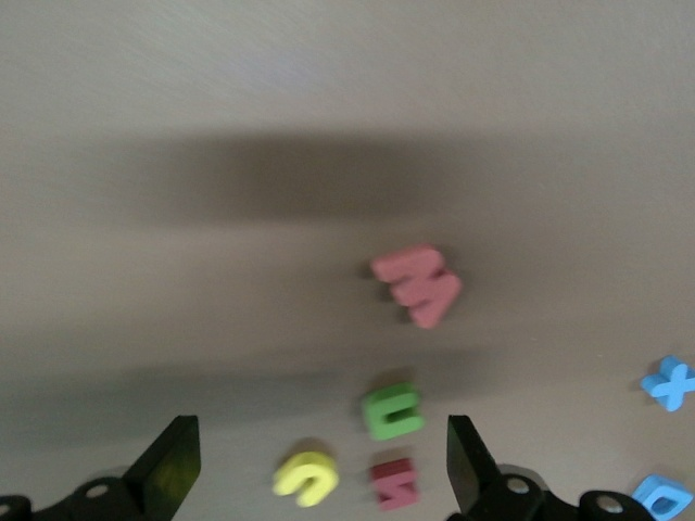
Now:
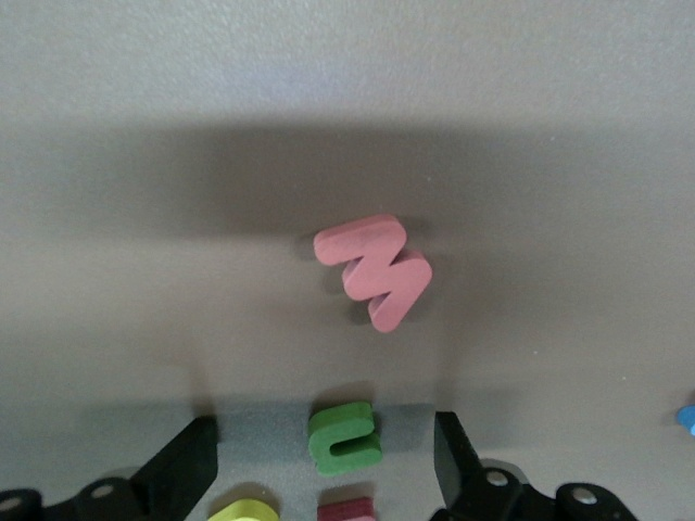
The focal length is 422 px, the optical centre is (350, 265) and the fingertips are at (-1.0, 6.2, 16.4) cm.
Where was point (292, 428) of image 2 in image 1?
[350, 399]
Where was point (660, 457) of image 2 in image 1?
[629, 416]
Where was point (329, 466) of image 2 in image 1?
[381, 431]
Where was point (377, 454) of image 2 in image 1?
[417, 421]
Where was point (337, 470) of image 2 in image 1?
[387, 434]
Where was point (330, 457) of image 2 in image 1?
[381, 424]
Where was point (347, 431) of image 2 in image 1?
[394, 405]
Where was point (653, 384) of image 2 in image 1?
[621, 359]
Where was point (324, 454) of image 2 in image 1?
[376, 421]
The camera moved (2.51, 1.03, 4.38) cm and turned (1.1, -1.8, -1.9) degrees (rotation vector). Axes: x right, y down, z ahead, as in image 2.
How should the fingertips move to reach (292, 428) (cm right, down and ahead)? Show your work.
Same point in image 1: (350, 399)
Lens distortion: small
Without the rotation = (350, 399) rotated by (-1.1, 1.8, 1.9) degrees = (359, 408)
Parallax in x = 359 - 292 = 67 px
Pixels from centre = 359 - 350 = 9 px
Depth = (focal length × move right - pixels from centre × move ahead) / parallax = (422 × 2.51 - 9 × 4.38) / 67 = (1059.22 - 39.42) / 67 = 1019.8 / 67 = 15.2 cm
Right of the camera = (x - centre x) × depth / focal length = (292 - 350) × 15.2 / 422 = -2.1 cm
Down from the camera = (y - centre y) × depth / focal length = (428 - 265) × 15.2 / 422 = 5.9 cm
From the fingertips = (right, down, depth) - fingertips = (-2.1, 5.9, 15.2) - (-1.0, 6.2, 16.4) = (-1.1, -0.3, -1.2) cm
Is that point where the fingertips would close? yes
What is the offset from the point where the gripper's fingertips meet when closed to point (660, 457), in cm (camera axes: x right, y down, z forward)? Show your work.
Same point in image 1: (629, 416)
Lens distortion: small
Without the rotation = (629, 416) rotated by (-1.1, 1.8, 1.9) degrees = (645, 438)
Parallax in y = 438 - 457 = -19 px
Pixels from centre = 438 - 265 = 173 px
Depth = (focal length × move down - pixels from centre × move ahead) / parallax = (422 × 1.03 - 173 × 4.38) / (-19) = (434.66 - 757.74) / (-19) = -323.08 / (-19) = 17.0 cm
Right of the camera = (x - centre x) × depth / focal length = (660 - 350) × 17.0 / 422 = 12.5 cm
Down from the camera = (y - centre y) × depth / focal length = (457 - 265) × 17.0 / 422 = 7.7 cm
From the fingertips = (right, down, depth) - fingertips = (12.5, 7.7, 17.0) - (-1.0, 6.2, 16.4) = (13.5, 1.5, 0.6) cm
Is that point where the fingertips would close? no
